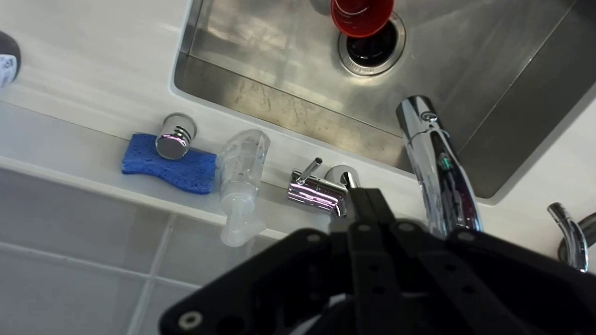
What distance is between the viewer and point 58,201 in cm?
40.8

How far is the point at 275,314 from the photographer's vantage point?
10.3 cm

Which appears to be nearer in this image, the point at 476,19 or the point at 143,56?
the point at 143,56

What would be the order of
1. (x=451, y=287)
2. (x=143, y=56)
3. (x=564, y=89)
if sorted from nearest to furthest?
(x=451, y=287)
(x=143, y=56)
(x=564, y=89)

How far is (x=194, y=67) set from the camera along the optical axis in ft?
2.017

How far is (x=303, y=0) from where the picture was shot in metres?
0.585

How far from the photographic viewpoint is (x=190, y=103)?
0.493m

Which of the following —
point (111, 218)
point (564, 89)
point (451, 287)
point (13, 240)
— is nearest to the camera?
point (451, 287)

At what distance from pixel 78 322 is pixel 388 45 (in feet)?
1.921

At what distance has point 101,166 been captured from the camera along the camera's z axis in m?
0.459

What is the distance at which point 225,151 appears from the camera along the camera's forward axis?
0.520 metres

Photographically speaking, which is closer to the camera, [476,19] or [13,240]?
[13,240]

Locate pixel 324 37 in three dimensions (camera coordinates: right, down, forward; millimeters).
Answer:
(45, -222, 621)

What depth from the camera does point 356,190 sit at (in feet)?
0.528

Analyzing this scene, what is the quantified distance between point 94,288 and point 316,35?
0.488 meters

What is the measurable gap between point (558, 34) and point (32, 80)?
0.814m

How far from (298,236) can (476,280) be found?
0.053 metres

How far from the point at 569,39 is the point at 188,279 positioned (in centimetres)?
70.5

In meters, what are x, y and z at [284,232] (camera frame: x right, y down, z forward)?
(-0.019, 0.091, 0.507)

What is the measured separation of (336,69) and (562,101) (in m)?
0.373

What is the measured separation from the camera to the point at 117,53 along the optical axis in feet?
1.476

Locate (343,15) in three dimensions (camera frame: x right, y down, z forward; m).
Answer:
(0.066, -0.224, 0.535)
